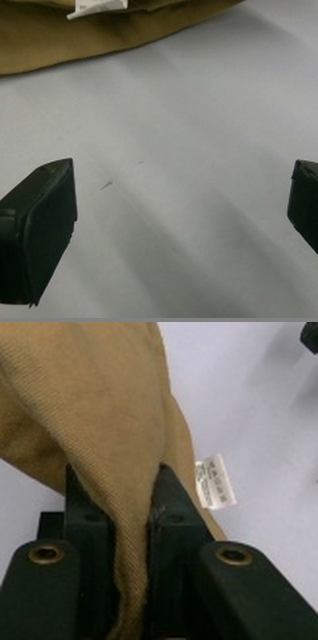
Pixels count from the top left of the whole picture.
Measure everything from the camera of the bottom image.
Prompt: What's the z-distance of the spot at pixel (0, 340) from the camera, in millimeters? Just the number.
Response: 80

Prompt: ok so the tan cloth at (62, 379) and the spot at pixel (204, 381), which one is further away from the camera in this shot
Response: spot at pixel (204, 381)

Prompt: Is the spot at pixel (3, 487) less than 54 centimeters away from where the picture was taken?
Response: yes

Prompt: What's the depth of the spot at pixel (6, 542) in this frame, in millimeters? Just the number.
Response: 211

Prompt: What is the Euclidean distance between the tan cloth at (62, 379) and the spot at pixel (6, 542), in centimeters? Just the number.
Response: 14.8

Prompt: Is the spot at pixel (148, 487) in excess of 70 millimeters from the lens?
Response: yes

